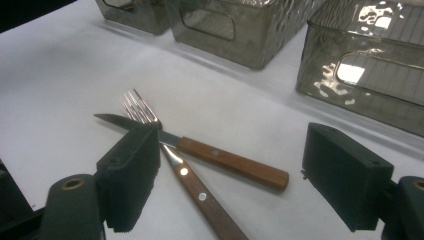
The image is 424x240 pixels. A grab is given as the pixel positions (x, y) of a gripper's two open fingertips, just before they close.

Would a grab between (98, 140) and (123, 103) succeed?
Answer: Yes

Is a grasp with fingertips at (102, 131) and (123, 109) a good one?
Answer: Yes

